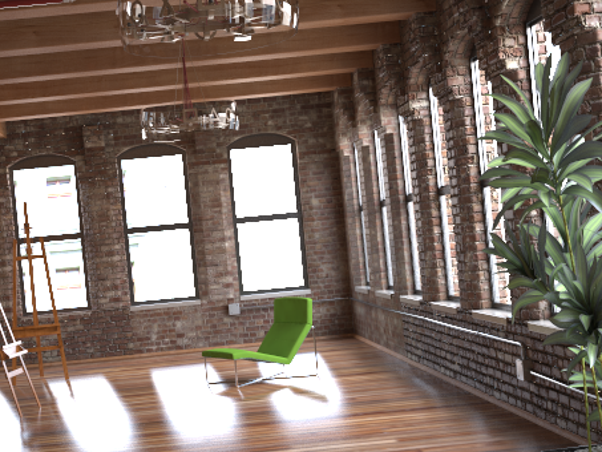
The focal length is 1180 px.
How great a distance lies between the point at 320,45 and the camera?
11.1m

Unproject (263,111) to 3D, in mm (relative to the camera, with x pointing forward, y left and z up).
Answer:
(15863, 506, 1538)

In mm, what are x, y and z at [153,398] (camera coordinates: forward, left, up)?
(11143, 1408, -1647)

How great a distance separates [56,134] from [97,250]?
64.6 inches

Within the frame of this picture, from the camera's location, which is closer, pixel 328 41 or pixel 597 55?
pixel 597 55

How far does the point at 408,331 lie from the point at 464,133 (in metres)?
3.18

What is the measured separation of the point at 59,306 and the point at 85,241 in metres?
0.96

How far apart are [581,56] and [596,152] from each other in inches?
75.7

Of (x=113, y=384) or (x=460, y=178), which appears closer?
(x=460, y=178)

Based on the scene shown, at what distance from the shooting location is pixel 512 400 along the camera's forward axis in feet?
28.6

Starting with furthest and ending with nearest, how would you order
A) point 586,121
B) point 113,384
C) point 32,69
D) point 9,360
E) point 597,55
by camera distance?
point 9,360 → point 113,384 → point 32,69 → point 597,55 → point 586,121

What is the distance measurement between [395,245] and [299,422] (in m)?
4.01

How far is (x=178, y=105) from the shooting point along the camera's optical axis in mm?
9192

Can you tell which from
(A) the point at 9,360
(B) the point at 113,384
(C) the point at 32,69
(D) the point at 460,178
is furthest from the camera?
(A) the point at 9,360

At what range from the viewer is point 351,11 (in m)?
9.66

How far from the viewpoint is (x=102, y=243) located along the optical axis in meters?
15.6

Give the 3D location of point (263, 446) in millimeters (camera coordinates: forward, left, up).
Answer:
(8051, 255, -1510)

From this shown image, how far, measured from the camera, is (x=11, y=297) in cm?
1548

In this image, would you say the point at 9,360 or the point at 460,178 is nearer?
the point at 460,178

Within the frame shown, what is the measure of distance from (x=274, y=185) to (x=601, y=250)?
34.7 feet

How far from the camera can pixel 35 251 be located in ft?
51.4

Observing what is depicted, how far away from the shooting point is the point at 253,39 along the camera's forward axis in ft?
18.4

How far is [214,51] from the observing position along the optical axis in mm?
5647
